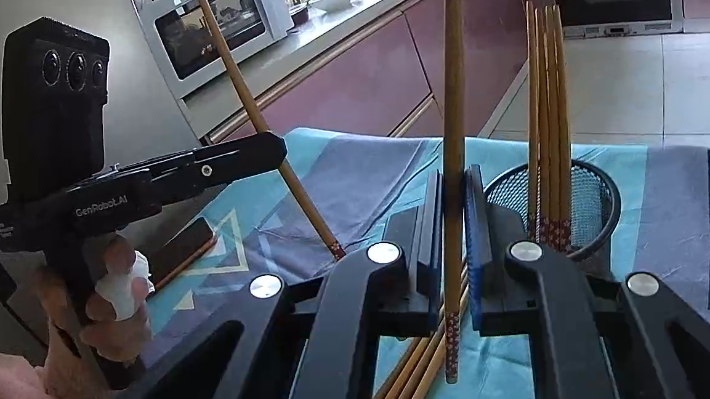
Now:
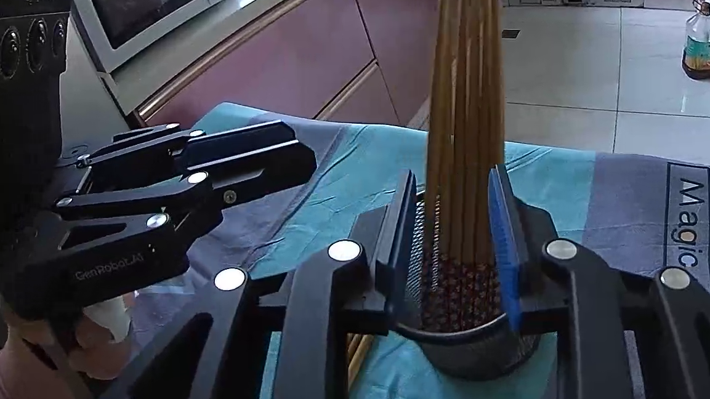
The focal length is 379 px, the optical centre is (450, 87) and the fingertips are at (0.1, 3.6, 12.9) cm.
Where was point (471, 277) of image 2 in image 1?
[557, 233]
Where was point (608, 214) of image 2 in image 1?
[660, 194]
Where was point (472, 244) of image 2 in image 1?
[558, 209]
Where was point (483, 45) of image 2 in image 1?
[555, 59]
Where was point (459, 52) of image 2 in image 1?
[540, 62]
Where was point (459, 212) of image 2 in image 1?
[547, 187]
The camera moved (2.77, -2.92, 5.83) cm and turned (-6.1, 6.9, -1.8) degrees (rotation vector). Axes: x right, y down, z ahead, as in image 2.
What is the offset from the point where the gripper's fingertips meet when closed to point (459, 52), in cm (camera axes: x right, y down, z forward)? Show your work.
Match in image 1: (540, 62)
Lens distortion: too large to triangulate
Depth by eye: about 18.9 cm
Right of the camera = (x - centre x) * depth / focal length = (459 - 450) * 18.9 / 379 = 0.4 cm
Down from the camera = (y - centre y) * depth / focal length = (52 - 87) * 18.9 / 379 = -1.7 cm
Offset = (right, down, depth) - fingertips = (0.4, -1.7, 18.9) - (0.1, 3.6, 12.9) = (0.3, -5.3, 6.0) cm
Is that point where the fingertips would close? no
